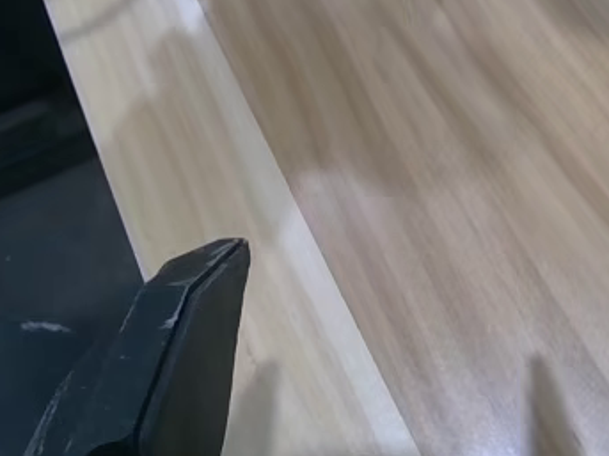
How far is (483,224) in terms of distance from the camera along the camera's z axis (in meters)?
0.215

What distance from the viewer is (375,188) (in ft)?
0.743

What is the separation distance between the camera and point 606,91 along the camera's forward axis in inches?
8.99

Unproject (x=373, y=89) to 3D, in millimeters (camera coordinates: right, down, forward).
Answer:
(25, -48, 243)

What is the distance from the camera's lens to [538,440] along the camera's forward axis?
18.5 centimetres

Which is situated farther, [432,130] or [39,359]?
[39,359]

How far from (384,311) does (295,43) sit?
0.352 ft

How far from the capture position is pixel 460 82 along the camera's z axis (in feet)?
0.785

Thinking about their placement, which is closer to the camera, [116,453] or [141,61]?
[116,453]

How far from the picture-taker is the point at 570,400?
0.188 meters

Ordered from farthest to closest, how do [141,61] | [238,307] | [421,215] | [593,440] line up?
[141,61] → [421,215] → [593,440] → [238,307]

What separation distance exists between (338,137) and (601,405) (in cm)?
11.8

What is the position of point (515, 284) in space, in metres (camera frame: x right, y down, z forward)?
(0.064, 0.017, 0.205)

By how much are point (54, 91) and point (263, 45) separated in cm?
83.3

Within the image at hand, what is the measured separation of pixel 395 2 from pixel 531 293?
12.3cm

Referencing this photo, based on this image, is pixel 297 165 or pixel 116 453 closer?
pixel 116 453

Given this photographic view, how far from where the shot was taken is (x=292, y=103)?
0.246 metres

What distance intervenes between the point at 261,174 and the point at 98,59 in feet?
0.265

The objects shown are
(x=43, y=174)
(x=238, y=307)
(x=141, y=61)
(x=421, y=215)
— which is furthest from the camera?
(x=43, y=174)

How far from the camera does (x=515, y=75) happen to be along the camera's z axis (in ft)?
0.778

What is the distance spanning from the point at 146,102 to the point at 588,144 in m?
0.152

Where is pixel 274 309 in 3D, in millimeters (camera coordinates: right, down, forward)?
(-8, 24, 214)

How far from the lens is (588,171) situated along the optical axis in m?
0.217
